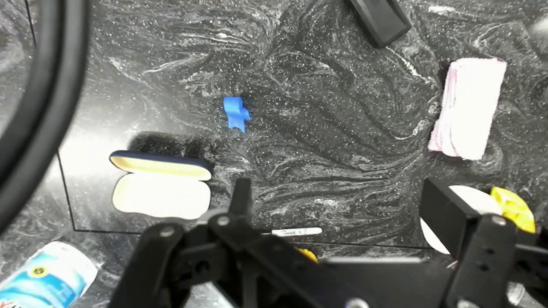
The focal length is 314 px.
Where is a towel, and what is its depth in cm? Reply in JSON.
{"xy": [469, 107], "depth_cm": 44.8}
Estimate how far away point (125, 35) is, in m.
0.450
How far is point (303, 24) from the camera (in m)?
0.440
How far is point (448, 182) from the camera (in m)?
0.523
